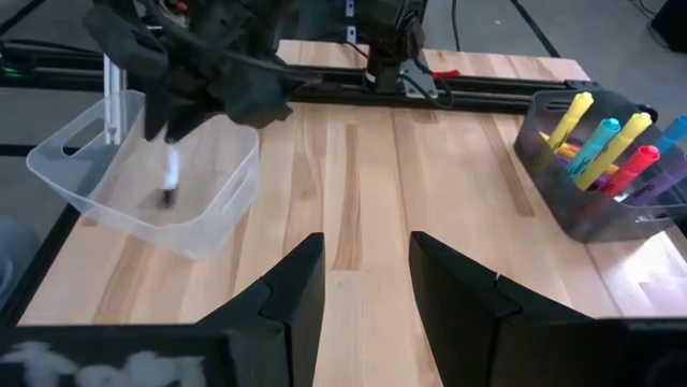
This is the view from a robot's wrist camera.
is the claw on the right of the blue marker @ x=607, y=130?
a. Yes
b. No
b.
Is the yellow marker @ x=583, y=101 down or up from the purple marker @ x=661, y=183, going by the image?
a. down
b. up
b.
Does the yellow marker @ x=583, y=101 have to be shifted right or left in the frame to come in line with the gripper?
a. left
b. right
a.
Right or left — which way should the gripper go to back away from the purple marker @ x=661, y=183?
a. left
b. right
a.
